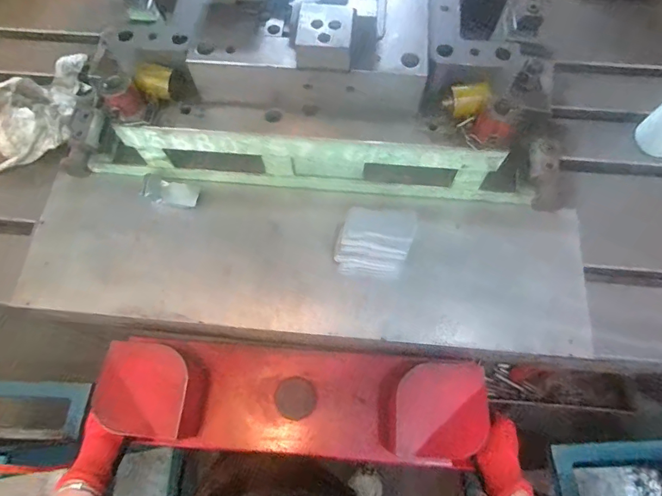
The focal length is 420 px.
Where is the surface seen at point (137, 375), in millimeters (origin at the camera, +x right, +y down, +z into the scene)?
(-252, 167, 545)

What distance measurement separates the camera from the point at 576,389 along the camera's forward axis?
0.778 m

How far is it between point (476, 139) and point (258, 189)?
1.027ft

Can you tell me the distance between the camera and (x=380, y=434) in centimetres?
61.3

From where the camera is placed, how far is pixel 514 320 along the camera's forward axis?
1.854ft

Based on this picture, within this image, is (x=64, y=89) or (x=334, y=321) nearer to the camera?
(x=334, y=321)

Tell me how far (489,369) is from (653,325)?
28.0 cm

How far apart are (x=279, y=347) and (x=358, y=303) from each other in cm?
16.6

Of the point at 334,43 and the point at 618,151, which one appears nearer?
the point at 334,43

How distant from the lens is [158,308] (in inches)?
23.47

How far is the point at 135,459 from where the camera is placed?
1.150 meters

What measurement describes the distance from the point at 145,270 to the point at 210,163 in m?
0.184

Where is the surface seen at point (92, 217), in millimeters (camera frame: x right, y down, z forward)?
(-349, -45, 610)

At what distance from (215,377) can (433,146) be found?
46.1cm

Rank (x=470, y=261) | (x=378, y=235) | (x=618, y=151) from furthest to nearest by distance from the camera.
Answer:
(x=618, y=151) > (x=470, y=261) > (x=378, y=235)

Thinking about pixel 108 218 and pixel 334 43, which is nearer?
pixel 334 43

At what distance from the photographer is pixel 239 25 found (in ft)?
1.635

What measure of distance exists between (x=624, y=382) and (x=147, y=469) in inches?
46.37

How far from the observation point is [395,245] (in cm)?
52.6

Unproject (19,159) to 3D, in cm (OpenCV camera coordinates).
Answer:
(-48.6, -13.7, 65.2)

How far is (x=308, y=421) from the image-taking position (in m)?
0.620

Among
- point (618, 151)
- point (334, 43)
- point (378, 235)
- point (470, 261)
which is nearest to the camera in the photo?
point (334, 43)

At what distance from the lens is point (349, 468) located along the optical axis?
1.256 m
